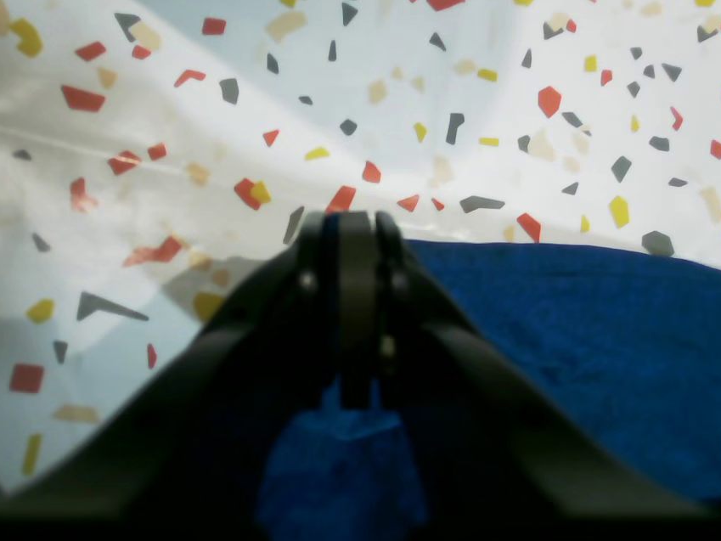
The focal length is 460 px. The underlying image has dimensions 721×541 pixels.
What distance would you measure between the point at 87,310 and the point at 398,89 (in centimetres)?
14.8

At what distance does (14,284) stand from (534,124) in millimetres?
215

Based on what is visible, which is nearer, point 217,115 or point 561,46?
point 217,115

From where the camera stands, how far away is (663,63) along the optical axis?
0.224 m

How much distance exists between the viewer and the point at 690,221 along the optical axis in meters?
0.222

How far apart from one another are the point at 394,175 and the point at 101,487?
16.1 cm

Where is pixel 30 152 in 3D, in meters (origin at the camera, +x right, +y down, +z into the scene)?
(-0.117, -0.042, 0.158)

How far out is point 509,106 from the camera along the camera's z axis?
0.204 metres

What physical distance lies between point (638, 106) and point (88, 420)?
10.51 inches

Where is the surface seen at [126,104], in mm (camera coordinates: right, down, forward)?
(-87, -62, 167)

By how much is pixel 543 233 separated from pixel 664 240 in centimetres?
6.3

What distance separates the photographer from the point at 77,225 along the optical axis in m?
0.162

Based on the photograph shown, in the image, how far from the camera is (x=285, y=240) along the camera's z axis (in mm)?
179

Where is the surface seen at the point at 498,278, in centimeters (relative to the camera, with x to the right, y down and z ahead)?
(5.4, 0.3, 18.3)

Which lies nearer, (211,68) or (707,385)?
(211,68)

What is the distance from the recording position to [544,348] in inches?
7.44

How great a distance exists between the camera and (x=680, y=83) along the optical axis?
0.741ft

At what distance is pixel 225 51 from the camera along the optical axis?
7.04 inches

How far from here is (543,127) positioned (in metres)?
0.208

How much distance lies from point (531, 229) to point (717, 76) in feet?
0.430

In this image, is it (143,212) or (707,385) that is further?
(707,385)
